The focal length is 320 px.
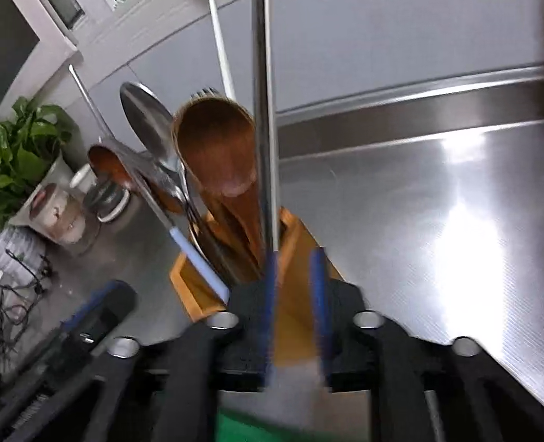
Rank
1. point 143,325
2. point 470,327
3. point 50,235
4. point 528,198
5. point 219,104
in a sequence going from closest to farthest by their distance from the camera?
point 219,104
point 470,327
point 528,198
point 143,325
point 50,235

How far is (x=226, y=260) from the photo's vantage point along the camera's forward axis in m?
0.200

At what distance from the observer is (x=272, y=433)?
18.8 centimetres

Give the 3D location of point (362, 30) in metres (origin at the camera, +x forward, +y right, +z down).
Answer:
(0.235, 0.078, -0.164)

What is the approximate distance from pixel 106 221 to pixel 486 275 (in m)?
0.530

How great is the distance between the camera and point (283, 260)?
0.515ft

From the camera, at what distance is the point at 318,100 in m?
0.314

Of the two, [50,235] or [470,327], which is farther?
[50,235]

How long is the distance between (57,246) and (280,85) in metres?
0.583

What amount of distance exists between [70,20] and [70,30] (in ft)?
0.046

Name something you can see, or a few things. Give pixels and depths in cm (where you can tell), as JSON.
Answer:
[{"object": "metal chopstick", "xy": [261, 73]}, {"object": "potted plant", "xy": [9, 162]}, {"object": "wooden spoon", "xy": [215, 145], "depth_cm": 15.5}, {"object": "holder", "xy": [291, 293], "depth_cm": 15.9}]

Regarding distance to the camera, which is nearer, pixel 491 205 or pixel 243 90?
pixel 491 205

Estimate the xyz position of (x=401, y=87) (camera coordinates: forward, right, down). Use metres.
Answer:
(0.269, 0.123, -0.125)

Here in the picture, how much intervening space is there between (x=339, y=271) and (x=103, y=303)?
0.177 meters

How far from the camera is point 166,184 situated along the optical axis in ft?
0.602

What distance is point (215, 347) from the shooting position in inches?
2.81

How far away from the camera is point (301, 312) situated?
0.552 ft

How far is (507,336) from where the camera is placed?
0.512ft
